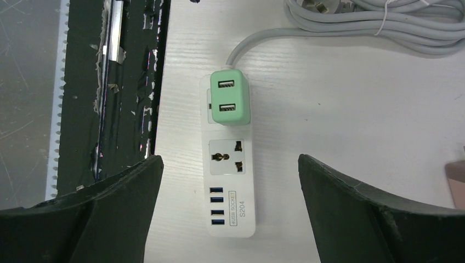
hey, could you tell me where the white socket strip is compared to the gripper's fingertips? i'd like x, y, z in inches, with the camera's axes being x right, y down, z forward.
(0.0, 1.4, 3.0)
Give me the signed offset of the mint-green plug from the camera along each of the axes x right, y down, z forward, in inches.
(0.0, -1.0, 7.0)
